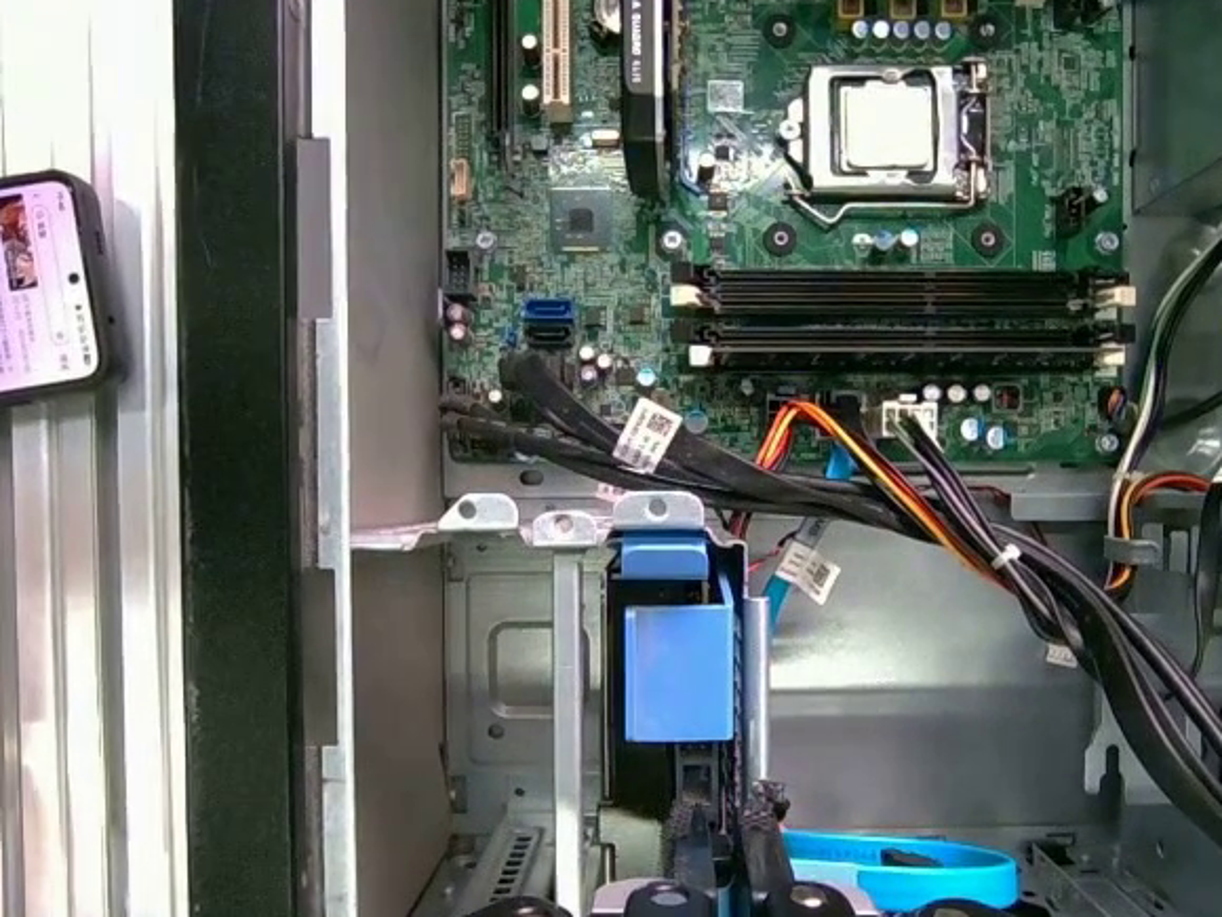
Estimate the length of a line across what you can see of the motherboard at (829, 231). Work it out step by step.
Physical size ~ 24.4 cm
Edge pixels: (445, 231), (1124, 231)
Size in the image = 1124 - 445 = 679 px
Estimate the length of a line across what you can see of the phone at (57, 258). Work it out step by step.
Physical size ~ 8.0 cm
Edge pixels: (57, 171), (57, 393)
Size in the image = 393 - 171 = 222 px
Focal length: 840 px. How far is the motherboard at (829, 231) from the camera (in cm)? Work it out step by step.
Distance = focal length * physical size / size in the image = 840 * 24.4 / 679 = 30.2 cm
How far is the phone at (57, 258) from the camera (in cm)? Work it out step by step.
Distance = focal length * physical size / size in the image = 840 * 8.0 / 222 = 30.3 cm
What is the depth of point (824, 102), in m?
0.29
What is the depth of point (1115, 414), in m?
0.29
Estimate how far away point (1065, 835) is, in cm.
32.0
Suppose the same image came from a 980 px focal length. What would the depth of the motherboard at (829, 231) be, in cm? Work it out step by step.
Distance = focal length * physical size / size in the image = 980 * 24.4 / 679 = 35.2 cm
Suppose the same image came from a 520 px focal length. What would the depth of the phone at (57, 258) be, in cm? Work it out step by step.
Distance = focal length * physical size / size in the image = 520 * 8.0 / 222 = 18.7 cm
